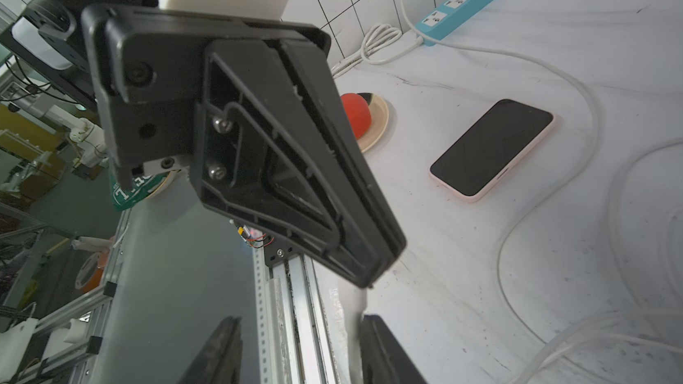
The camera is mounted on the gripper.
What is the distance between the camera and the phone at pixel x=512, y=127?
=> 14.7 inches
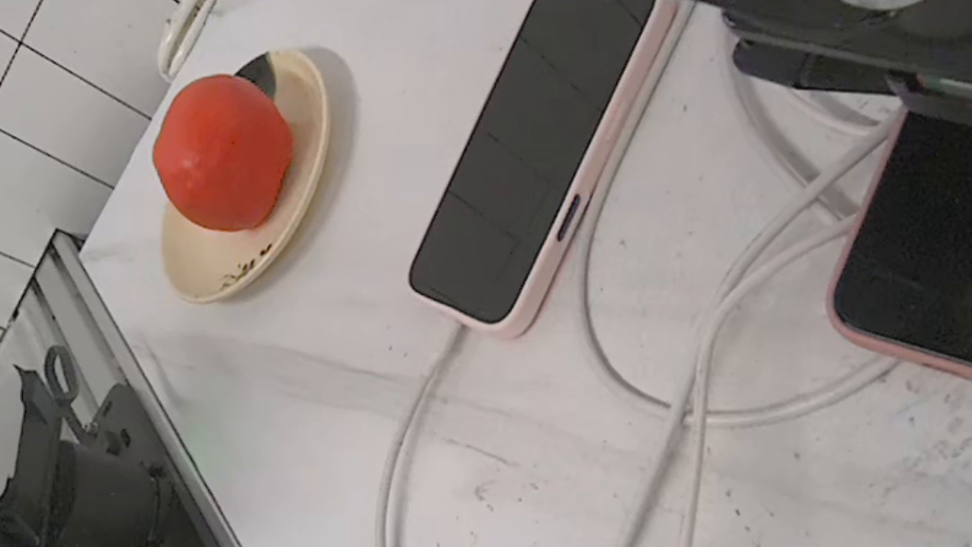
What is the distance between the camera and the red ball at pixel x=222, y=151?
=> 20.9 inches
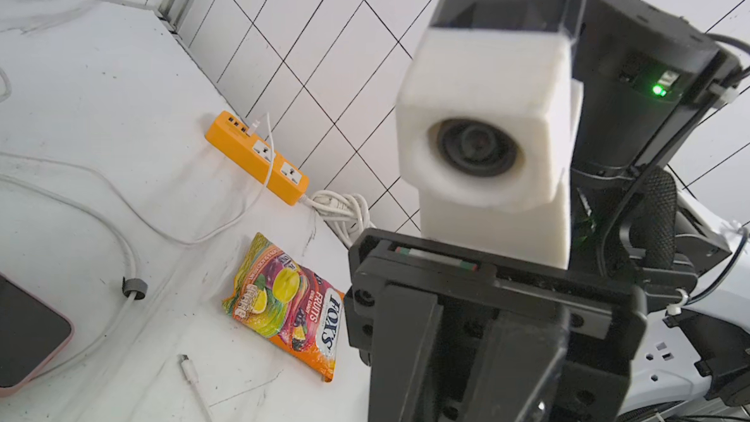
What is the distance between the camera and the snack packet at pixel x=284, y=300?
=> 19.5 inches
